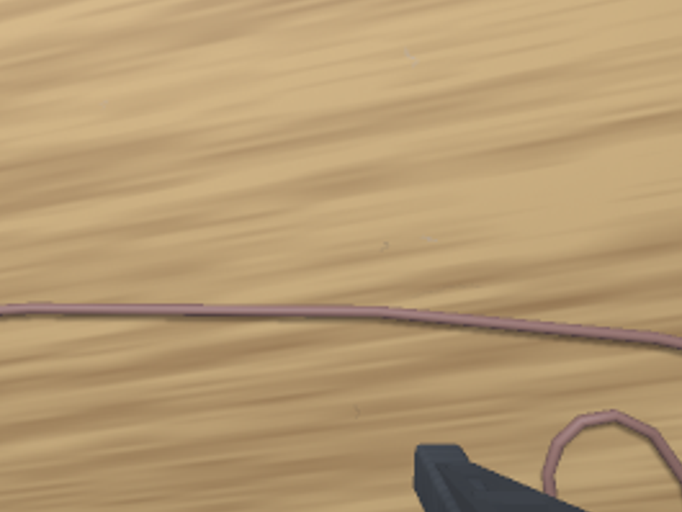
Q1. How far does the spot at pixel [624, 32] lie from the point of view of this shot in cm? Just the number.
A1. 15.8

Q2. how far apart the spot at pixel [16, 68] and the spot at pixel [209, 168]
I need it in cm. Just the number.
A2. 5.5

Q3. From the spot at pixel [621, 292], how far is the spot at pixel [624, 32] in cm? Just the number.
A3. 6.1

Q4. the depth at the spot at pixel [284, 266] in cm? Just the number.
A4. 16.7

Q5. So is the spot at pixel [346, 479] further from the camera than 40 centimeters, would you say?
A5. No.

